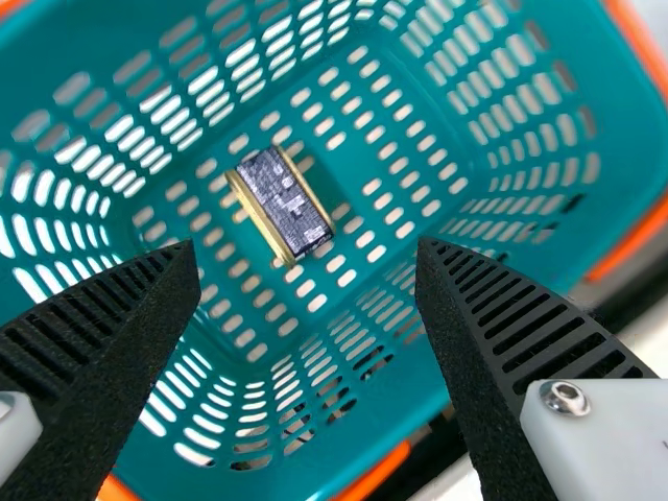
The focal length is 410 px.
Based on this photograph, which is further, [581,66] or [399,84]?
[399,84]

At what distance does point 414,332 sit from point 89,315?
0.634ft

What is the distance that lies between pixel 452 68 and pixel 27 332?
0.36 meters

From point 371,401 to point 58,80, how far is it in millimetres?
239

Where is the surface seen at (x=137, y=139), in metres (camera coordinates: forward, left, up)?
(0.302, 0.147, 0.078)

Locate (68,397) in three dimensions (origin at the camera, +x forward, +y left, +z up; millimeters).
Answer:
(72, 48, -28)

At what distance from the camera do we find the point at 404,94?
0.39m

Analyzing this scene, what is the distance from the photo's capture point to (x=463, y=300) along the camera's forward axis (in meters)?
0.10

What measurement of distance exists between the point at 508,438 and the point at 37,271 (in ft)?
0.93

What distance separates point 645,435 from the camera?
0.198 ft

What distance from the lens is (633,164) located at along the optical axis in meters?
0.23

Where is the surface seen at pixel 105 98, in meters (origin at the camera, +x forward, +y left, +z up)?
(0.248, 0.140, 0.089)

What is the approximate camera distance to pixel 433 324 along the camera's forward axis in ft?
0.39

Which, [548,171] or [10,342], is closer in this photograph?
[10,342]

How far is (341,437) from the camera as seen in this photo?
210 mm

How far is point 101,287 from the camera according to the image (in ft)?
0.34

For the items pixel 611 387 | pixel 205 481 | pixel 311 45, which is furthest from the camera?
pixel 311 45

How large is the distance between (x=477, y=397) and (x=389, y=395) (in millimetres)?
135

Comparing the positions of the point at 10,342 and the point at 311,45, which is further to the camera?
the point at 311,45

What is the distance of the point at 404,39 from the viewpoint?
0.36m

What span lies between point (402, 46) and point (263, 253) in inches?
9.01

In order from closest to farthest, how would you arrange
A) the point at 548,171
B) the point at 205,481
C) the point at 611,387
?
the point at 611,387
the point at 205,481
the point at 548,171

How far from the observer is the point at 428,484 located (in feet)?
0.58
